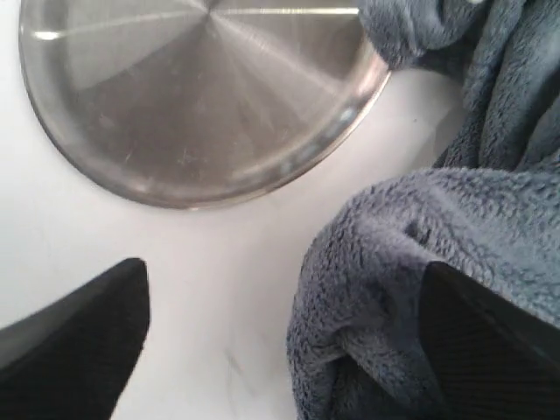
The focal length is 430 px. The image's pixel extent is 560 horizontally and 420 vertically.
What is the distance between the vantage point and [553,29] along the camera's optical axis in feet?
0.61

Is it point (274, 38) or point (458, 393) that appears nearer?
point (458, 393)

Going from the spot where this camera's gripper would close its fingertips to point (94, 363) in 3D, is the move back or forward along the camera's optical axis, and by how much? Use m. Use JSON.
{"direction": "back", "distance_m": 0.030}

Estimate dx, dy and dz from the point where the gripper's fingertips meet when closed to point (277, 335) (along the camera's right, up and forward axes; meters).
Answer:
(-0.002, -0.052, 0.140)

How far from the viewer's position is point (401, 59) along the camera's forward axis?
229mm

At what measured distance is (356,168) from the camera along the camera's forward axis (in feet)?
0.85

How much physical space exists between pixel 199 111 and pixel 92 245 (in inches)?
4.54

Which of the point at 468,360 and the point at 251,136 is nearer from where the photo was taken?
the point at 468,360

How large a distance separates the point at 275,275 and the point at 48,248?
16.0 cm

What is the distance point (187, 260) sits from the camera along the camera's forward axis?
0.909 feet

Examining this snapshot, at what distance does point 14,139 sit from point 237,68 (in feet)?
0.57

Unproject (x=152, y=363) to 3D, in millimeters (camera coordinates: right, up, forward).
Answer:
(-80, -108, 273)

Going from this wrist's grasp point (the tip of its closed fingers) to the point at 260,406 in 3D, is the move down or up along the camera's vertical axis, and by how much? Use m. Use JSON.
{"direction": "down", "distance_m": 0.092}

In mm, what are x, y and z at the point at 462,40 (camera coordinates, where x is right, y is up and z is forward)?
(93, 77, 222)

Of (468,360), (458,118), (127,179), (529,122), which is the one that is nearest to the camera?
(468,360)

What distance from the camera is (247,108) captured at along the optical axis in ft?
0.91

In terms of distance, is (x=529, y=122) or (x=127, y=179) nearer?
(x=529, y=122)

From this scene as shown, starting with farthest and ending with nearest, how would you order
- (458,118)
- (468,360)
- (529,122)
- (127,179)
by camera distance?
(127,179) > (458,118) > (529,122) > (468,360)

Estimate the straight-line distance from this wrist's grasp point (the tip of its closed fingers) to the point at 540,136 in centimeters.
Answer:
13.8

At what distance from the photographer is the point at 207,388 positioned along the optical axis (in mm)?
264

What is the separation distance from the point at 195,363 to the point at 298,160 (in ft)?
0.46

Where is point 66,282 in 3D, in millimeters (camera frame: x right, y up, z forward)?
(-143, -60, 293)

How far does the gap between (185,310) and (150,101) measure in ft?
0.46

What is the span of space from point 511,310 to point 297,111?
0.20 meters

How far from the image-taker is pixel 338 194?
26.1 cm

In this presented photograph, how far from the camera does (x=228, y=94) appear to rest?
0.28 metres

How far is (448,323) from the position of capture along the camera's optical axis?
0.337 ft
